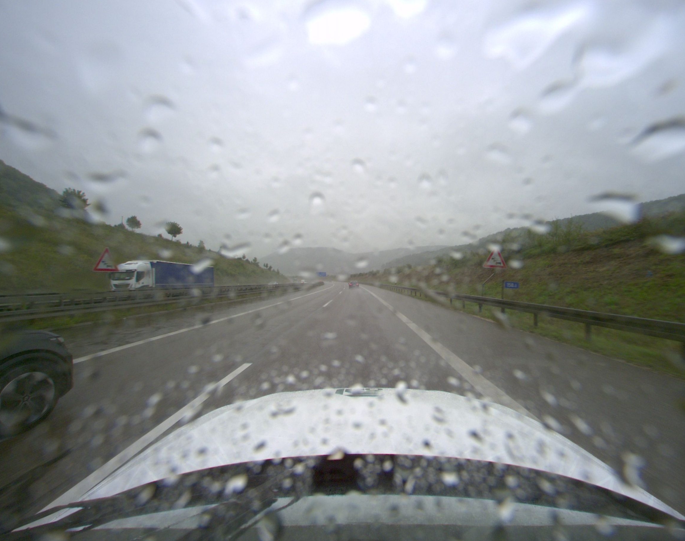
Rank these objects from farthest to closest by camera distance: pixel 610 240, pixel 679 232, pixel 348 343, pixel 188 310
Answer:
pixel 188 310 > pixel 610 240 > pixel 679 232 > pixel 348 343

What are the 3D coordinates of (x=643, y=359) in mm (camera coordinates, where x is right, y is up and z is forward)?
(5467, -1591, 4963)

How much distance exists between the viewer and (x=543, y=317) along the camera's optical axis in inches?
399

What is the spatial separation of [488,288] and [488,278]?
1.95 feet

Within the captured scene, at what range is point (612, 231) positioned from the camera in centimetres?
1515

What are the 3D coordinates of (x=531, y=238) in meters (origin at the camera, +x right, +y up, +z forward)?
(15.32, 2.59, 22.78)

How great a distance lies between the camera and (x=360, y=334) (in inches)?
321

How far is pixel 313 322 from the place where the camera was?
10581mm

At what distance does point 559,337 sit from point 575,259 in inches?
475

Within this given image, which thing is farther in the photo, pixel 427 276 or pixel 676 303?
pixel 427 276

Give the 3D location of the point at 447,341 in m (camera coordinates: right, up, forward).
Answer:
(2.57, -1.72, 6.91)

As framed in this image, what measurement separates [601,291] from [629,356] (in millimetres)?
7709

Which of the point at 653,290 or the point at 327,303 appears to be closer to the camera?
the point at 653,290

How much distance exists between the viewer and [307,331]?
8.83 meters

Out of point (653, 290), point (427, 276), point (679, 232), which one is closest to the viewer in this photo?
point (653, 290)

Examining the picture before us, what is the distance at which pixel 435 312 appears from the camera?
1323 centimetres

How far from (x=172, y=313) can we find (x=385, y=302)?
1255 centimetres

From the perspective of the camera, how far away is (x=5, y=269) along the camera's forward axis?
103 feet

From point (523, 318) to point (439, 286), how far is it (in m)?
21.3

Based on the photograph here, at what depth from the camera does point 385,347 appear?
6.44 m

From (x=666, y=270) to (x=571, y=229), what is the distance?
882 cm

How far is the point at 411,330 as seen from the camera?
8.53 metres

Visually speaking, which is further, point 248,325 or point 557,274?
point 557,274
